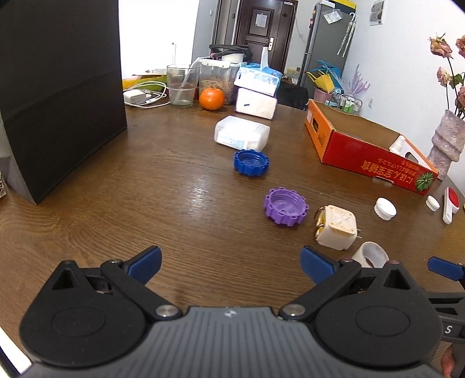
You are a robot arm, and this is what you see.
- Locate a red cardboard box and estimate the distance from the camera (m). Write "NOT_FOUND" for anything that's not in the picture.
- (375, 162), 0.366 m
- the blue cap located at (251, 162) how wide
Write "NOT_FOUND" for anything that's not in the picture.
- 0.054 m
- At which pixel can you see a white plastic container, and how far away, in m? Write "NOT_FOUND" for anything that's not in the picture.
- (241, 136), 0.357 m
